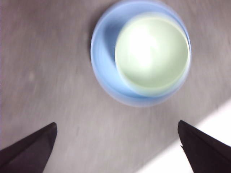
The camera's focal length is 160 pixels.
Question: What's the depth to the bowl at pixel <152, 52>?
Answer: 13.1 in

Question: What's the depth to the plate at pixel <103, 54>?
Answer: 12.4 in

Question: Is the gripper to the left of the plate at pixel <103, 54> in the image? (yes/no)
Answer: no

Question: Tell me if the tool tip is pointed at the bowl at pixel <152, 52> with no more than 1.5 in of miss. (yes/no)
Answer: no

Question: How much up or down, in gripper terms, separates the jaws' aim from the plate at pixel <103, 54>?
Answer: 0.8 in up

